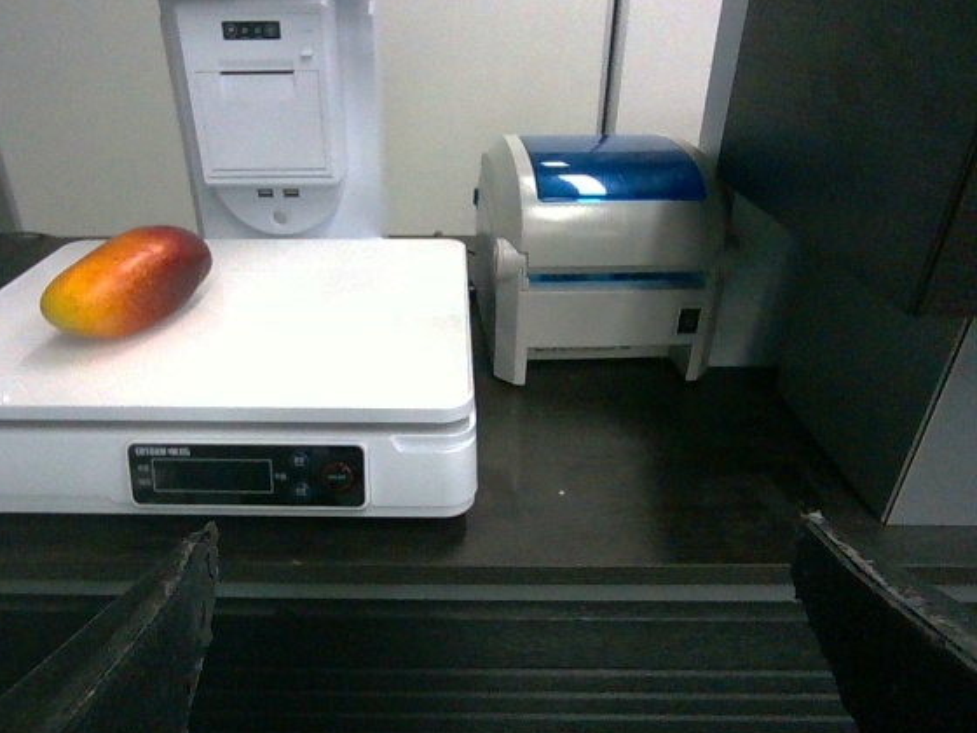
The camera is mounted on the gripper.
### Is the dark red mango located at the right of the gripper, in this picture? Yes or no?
no

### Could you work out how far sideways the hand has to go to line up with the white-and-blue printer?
4.3 inches to the right

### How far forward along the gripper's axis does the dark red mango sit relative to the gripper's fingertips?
12.8 inches

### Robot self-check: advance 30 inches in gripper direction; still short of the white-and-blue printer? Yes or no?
no

